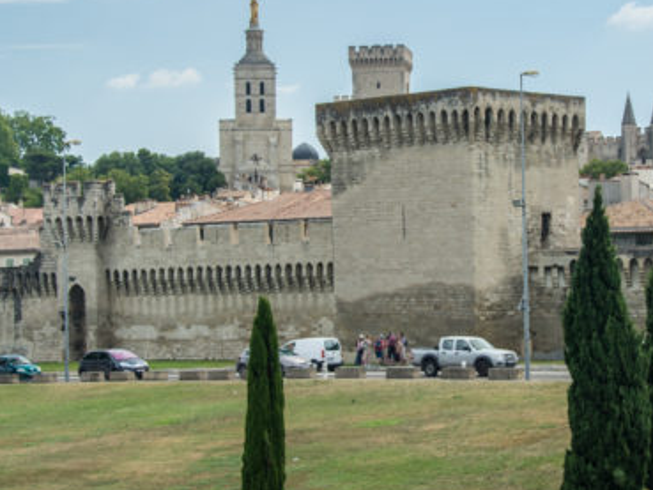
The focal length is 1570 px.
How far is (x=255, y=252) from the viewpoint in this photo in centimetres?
6762

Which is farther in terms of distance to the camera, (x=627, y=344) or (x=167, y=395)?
(x=167, y=395)

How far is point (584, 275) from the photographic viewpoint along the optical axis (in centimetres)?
2550

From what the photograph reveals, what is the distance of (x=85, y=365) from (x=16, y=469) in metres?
21.2

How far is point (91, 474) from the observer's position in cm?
3773

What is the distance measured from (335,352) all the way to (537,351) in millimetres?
8000

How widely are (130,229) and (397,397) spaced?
108 feet

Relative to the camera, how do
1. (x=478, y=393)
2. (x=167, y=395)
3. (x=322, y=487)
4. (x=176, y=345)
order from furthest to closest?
(x=176, y=345) > (x=167, y=395) > (x=478, y=393) > (x=322, y=487)

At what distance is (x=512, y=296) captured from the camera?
5719 cm

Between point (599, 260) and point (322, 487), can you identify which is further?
point (322, 487)

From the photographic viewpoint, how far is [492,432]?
35317 millimetres

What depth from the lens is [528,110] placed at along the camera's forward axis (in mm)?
57651

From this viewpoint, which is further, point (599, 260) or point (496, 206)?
point (496, 206)

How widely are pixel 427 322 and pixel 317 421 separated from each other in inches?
704

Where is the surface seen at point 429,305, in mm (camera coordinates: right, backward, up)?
(3747, -57177, -2195)

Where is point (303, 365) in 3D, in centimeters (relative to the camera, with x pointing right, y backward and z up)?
(-76, -5197, -397)

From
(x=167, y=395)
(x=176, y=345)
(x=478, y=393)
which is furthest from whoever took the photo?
(x=176, y=345)

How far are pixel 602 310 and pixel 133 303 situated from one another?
5016cm

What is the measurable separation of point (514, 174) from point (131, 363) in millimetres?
16065

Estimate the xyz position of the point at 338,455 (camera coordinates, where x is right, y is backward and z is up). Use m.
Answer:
(0.28, -35.48, -4.74)

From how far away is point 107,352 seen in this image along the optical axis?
198ft

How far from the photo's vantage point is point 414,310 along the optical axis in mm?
57638

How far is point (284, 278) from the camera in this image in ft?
218
